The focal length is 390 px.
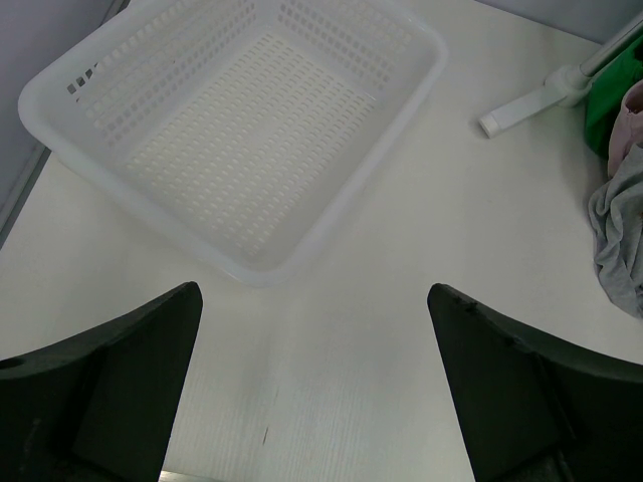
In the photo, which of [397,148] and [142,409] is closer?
[142,409]

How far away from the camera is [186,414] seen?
0.35 metres

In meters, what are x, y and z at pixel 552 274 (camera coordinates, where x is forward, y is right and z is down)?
(0.478, 0.281, 0.037)

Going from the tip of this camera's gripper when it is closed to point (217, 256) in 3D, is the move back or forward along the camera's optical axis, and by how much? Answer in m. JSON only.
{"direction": "forward", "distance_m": 0.151}

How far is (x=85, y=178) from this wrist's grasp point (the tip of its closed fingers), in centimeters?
24.4

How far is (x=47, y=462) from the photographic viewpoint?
0.07 m

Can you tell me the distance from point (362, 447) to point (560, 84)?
55.3cm

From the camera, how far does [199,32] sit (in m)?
0.43

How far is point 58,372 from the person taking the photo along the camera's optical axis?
71 mm

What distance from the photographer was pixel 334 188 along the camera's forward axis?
45.4 centimetres

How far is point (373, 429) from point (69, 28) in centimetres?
55.6

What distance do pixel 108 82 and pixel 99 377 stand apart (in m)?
0.36

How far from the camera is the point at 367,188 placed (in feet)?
1.53

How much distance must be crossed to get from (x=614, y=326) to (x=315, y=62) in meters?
0.49

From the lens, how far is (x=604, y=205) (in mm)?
488

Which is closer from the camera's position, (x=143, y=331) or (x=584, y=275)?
(x=143, y=331)

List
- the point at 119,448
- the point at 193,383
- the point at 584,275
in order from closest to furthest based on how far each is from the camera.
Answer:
the point at 119,448 < the point at 193,383 < the point at 584,275

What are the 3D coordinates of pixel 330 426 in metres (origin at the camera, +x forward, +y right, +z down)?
(0.373, 0.007, 0.174)

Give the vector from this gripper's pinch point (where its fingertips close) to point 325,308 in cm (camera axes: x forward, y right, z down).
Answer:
(25.9, 0.4, 4.7)

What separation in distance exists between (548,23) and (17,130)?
0.76 metres

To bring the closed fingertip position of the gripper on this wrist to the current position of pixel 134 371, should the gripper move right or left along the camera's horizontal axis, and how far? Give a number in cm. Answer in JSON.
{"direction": "left", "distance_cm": 4.5}

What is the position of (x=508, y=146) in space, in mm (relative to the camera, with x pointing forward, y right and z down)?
(531, 254, -135)

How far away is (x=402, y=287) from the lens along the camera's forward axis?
433 millimetres

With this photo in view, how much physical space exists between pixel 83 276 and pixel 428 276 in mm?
356

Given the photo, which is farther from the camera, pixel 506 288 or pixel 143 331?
pixel 506 288

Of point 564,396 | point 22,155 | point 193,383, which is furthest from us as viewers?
point 22,155

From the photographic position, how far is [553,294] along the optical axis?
1.536 ft
